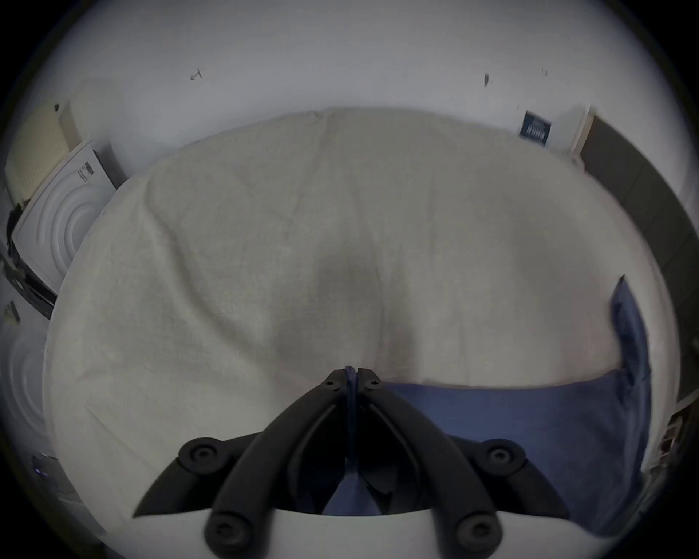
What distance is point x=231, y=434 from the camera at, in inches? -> Roughly 4.1 inches.
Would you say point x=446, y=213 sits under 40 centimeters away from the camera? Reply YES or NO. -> YES.
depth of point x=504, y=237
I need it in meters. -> That's 0.194 meters.
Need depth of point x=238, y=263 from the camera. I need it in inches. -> The depth is 7.1 inches.
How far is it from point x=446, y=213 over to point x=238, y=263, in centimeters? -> That's roughly 22.7 centimeters.
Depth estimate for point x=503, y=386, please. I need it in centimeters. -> Estimated at 12.0 centimeters.
